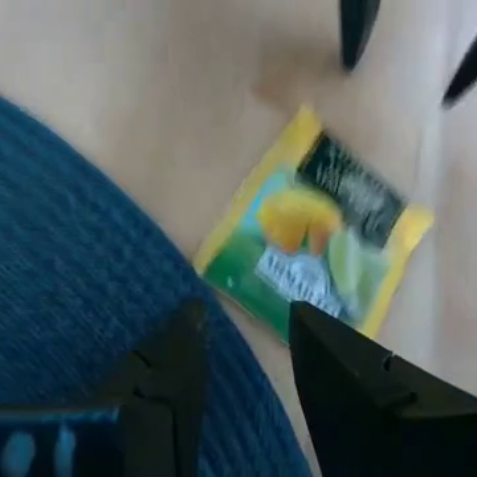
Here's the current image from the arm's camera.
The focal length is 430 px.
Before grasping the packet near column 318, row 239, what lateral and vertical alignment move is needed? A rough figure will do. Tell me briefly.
The move is 1 in right and 0 in up.
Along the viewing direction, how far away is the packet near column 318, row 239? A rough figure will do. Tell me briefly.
Approximately 6 in.
